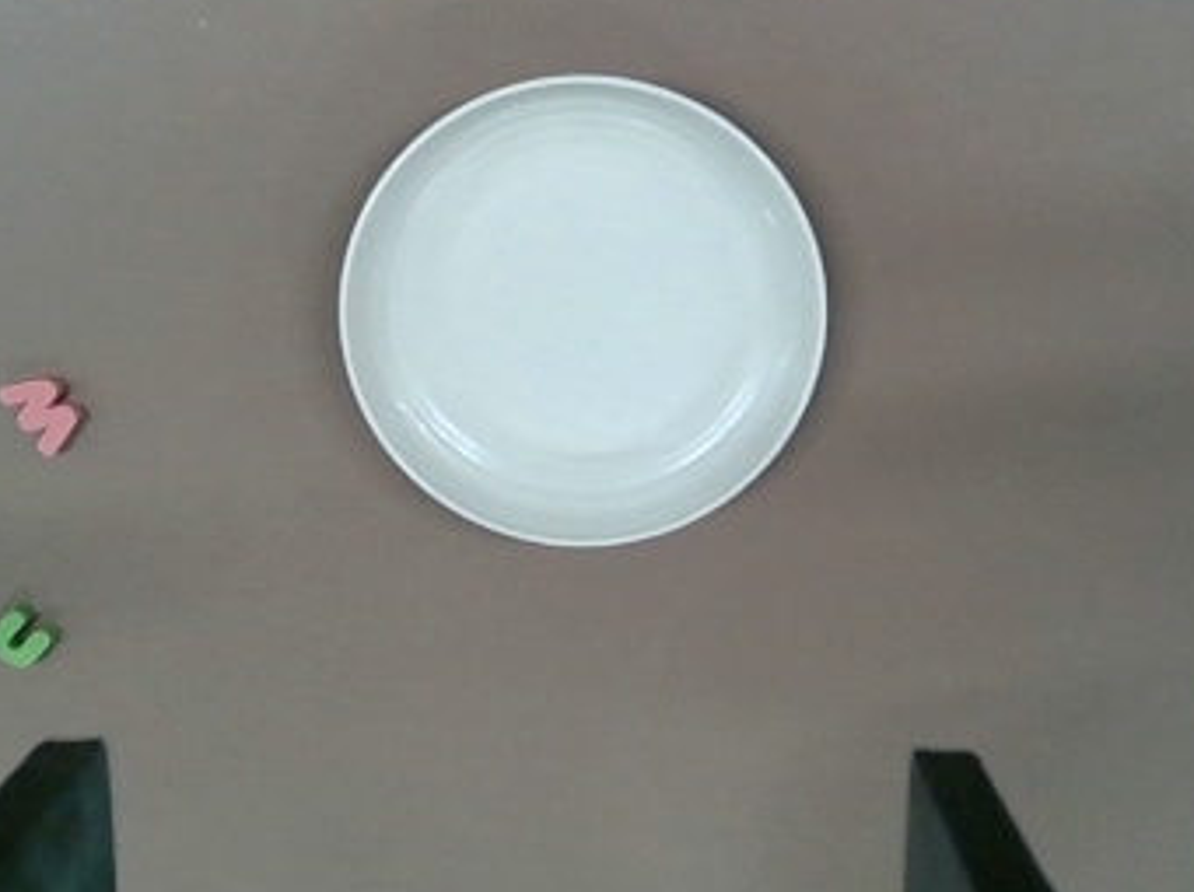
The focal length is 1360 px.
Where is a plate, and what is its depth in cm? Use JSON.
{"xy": [582, 292], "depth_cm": 57.1}
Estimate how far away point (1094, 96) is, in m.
0.56
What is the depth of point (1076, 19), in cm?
55.1
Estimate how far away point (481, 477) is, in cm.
58.4
